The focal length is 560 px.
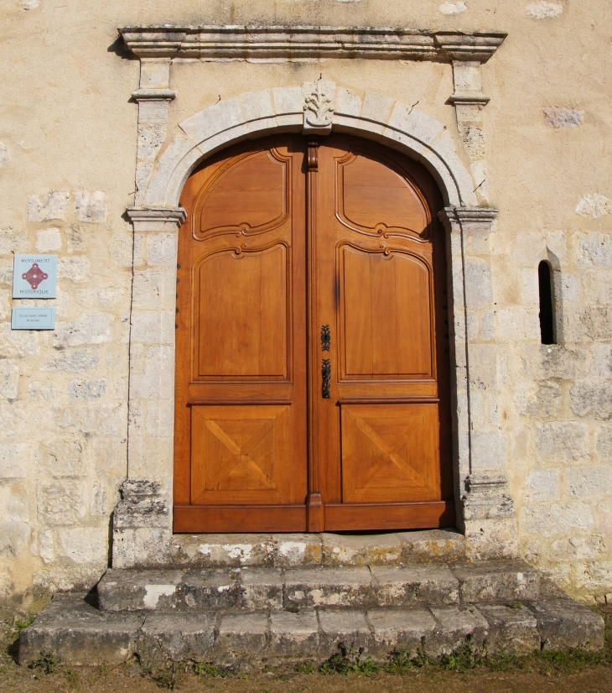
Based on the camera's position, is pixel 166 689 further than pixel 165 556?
No

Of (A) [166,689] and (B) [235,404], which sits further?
(B) [235,404]

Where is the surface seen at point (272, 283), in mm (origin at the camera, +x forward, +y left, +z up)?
(3678, 218, 416)

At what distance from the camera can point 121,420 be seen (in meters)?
3.44

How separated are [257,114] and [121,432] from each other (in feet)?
7.22

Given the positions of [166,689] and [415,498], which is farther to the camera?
[415,498]

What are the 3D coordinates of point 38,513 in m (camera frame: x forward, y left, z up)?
(3.38, 1.61, -1.01)

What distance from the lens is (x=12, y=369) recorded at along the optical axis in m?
3.44

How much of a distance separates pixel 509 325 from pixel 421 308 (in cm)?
57

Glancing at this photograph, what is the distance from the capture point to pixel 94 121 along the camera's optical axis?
361 cm

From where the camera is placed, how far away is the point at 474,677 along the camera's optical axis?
274cm

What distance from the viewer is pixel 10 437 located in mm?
3412

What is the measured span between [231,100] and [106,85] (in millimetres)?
822

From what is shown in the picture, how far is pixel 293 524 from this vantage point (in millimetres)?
3545

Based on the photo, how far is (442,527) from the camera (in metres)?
3.60

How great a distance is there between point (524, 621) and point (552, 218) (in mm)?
2455

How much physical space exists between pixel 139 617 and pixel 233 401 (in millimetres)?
1311

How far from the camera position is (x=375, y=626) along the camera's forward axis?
2.88 meters

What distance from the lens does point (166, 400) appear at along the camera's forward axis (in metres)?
3.44

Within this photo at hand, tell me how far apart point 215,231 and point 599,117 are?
2702 millimetres

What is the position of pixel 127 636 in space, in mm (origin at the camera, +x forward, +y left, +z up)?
(2824, 900, -1463)
